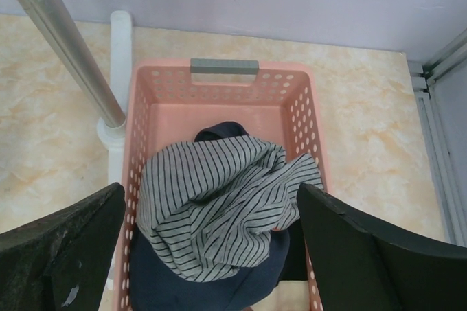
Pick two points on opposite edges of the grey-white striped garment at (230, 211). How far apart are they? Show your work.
Actual size ≈ 12.3 cm
Opposite edges: (223, 139), (236, 272)
Apparent size = √((236 − 223)² + (272 − 139)²) = 134 px
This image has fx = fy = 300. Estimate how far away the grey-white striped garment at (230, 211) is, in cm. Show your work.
Distance from the camera = focal length × actual size / apparent size = 300 × 12.3 / 134 = 27.5 cm
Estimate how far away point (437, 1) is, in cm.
39.4
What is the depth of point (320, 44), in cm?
47.6
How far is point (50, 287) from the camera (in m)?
0.080
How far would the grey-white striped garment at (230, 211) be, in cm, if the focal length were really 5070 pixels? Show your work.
Distance from the camera = focal length × actual size / apparent size = 5070 × 12.3 / 134 = 465.4 cm
